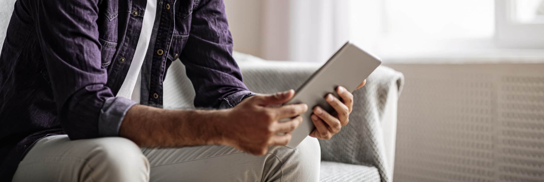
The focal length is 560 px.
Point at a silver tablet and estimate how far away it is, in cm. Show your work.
Pixel: (328, 82)
Endpoints: (286, 145), (363, 51)
Size in the image = sqrt((363 - 286)**2 + (145 - 51)**2) = 122 px
Real size ~ 22.0 cm
Depth = focal length * real size / size in the image = 560 * 22.0 / 122 = 101.0 cm
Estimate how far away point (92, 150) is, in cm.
87.7
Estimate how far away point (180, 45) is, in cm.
132.9
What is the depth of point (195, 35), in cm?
135.3
